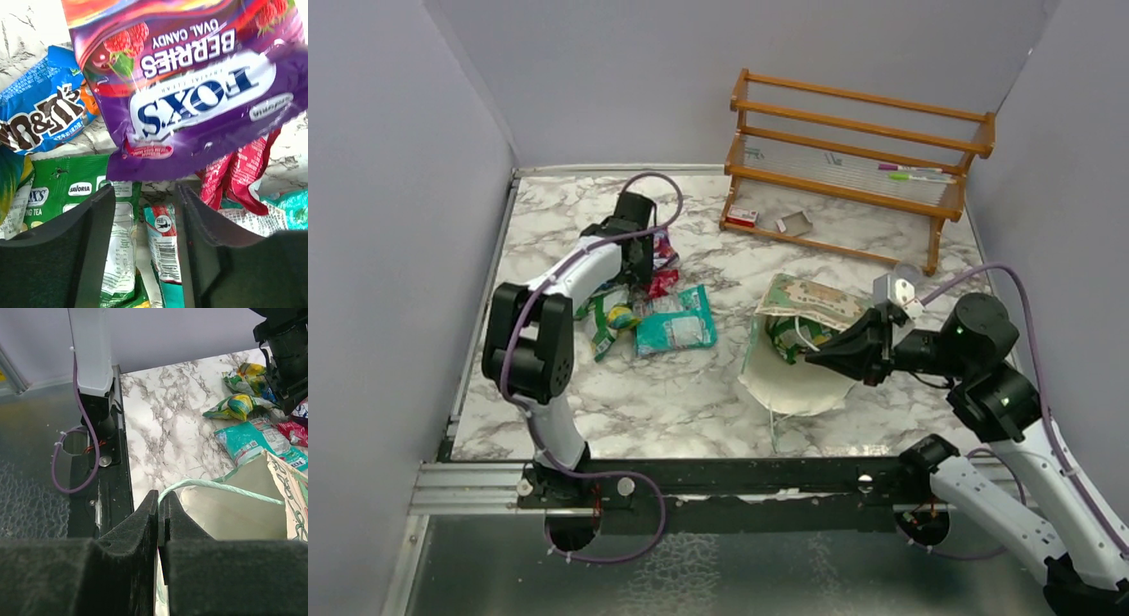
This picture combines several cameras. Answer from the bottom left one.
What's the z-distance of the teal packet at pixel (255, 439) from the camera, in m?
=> I'd estimate 0.488 m.
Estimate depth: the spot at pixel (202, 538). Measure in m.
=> It's roughly 0.077 m from the lens.
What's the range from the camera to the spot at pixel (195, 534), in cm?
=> The spot at pixel (195, 534) sits about 8.1 cm away.
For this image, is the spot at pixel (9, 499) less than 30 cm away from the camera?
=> No.
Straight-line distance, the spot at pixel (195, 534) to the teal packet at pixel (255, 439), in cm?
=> Looks like 45.4 cm.
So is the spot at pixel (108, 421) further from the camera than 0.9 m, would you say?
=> No.
